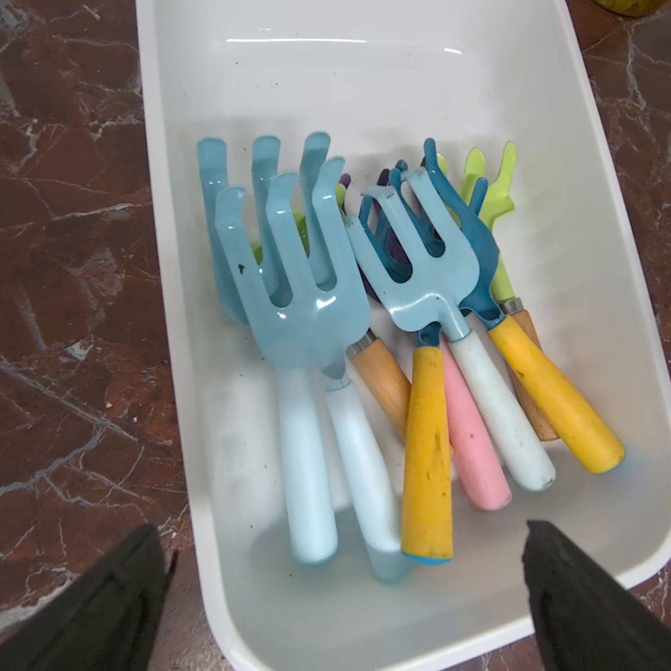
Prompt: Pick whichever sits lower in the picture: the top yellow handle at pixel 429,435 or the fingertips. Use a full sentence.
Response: The fingertips are lower in the picture.

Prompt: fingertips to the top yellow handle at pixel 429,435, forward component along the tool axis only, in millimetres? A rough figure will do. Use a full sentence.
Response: The fingertips would draw level with the top yellow handle at pixel 429,435 after a forward move of 94 millimeters.

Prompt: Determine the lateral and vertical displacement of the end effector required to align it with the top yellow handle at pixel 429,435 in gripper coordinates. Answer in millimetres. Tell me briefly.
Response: The gripper should go 45 millimeters right and 53 millimeters down.

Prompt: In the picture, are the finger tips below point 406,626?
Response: No.

